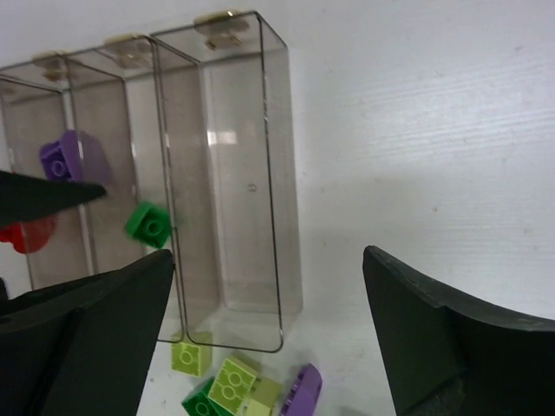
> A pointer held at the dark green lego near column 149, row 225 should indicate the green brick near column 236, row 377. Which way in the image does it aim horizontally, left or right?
right
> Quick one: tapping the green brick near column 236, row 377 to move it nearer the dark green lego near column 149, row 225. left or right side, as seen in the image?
right
